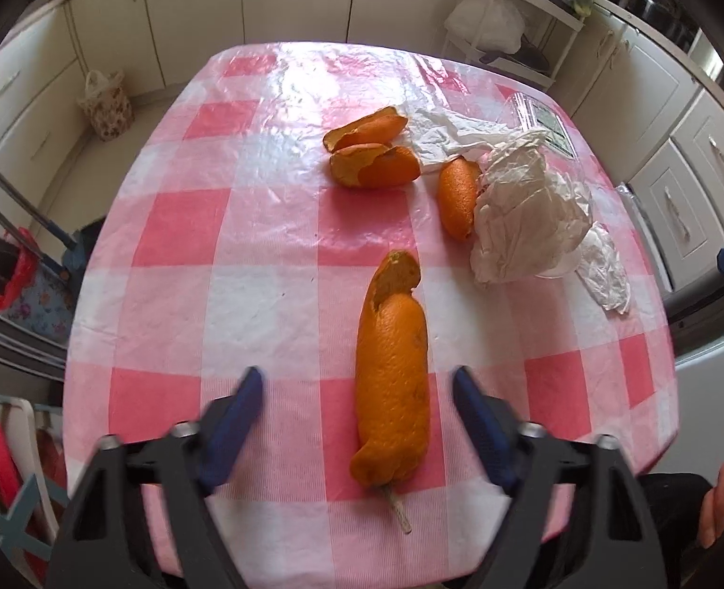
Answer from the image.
Depth reading at the checked table near (169,290)? [centimeters] Round it.
~13 centimeters.
Which is the far one, the long orange peel near (392,380) or the spot at (574,254)?
The spot at (574,254).
Tell me how far into the scene the spot at (321,95) sits, measured from the camera. [centimeters] Round it.
~21 centimeters.
what is distance between the checked table near (169,290) and the long orange peel near (392,380)
[centimeters] Round it.
~12 centimeters.
Which has the larger distance to the camera, the spot at (278,105) or the spot at (485,371)?
The spot at (278,105).
In this picture, how far from the camera is the spot at (357,453)? [centimeters] Round it.
~10 centimeters.
Can you tell how far the spot at (385,133) is from the camera? [centimeters] Round it.
~18 centimeters.
Give me the depth of the spot at (173,405). [centimeters] Round it.
~11 centimeters.
